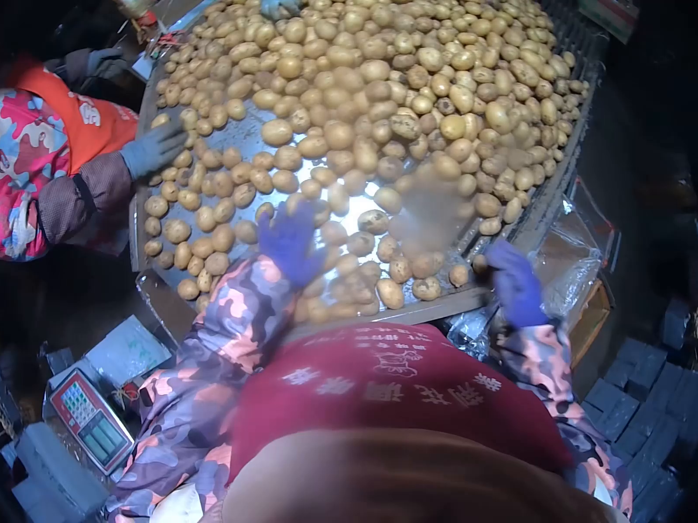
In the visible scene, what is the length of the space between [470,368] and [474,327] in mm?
306

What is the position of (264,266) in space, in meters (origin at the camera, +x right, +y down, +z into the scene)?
(-0.116, 0.006, 0.357)

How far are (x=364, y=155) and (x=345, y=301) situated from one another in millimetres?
259

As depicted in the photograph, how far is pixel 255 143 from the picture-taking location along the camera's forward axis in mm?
490

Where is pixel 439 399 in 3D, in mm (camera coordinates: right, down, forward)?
(64, 96, 163)

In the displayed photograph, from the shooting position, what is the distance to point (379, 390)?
0.564 ft

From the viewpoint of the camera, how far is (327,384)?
7.30 inches

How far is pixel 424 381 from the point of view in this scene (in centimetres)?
19.0

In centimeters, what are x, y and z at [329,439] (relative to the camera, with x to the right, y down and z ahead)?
(-1.0, 9.4, 12.0)

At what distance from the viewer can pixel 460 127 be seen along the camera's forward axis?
416mm

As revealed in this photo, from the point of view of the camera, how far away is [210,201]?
494 mm

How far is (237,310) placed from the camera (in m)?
0.325

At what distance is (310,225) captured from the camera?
451 millimetres

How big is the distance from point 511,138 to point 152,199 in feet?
2.527

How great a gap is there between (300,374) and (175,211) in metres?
0.497

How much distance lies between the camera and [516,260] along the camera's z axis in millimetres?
342

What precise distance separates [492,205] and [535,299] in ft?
0.712

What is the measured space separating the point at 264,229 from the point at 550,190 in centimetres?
60.8

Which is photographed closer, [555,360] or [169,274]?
[555,360]
